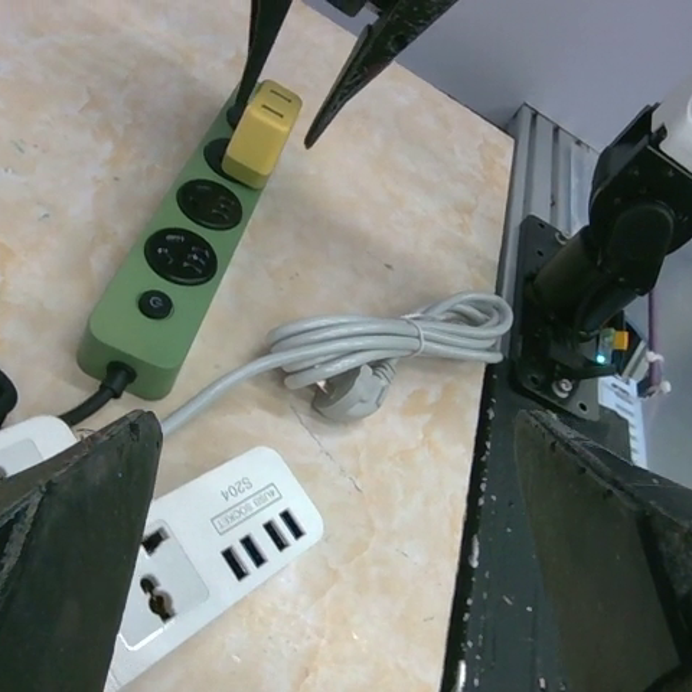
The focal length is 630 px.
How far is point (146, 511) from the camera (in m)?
0.142
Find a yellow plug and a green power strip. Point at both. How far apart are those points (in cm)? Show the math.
Yellow plug: at (271, 111), depth ~ 33.4 cm
Green power strip: at (152, 306), depth ~ 28.6 cm
Difference in the image plane ~ 11.9 cm
Depth difference = 33.4 - 28.6 = 4.8 cm
Total distance = sqrt(difference in the image plane**2 + depth difference**2) = sqrt(11.9**2 + 4.8**2) = 12.8 cm
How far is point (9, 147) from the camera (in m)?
0.338
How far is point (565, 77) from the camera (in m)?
0.663
